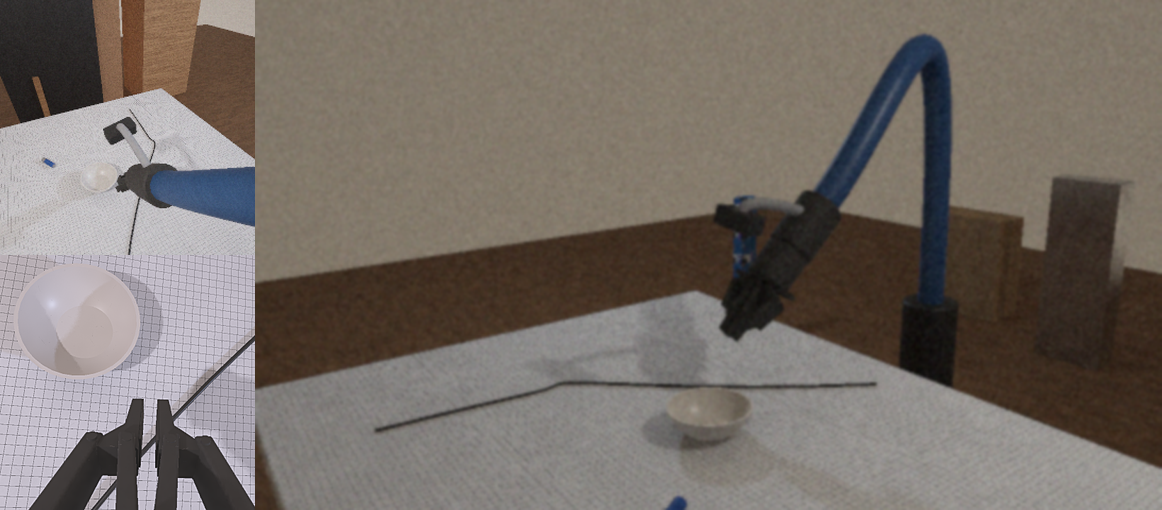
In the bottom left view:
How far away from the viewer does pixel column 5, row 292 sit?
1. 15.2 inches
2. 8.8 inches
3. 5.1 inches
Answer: 2. 8.8 inches
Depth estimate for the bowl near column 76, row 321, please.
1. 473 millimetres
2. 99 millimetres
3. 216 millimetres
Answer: 3. 216 millimetres
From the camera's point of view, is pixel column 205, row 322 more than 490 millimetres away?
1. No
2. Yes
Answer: 1. No
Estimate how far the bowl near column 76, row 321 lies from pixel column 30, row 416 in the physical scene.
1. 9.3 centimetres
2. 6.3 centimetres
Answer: 1. 9.3 centimetres
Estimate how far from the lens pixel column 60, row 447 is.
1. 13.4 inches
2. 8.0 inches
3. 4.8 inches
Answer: 2. 8.0 inches
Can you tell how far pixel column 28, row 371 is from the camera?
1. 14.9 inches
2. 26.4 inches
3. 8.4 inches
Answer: 3. 8.4 inches
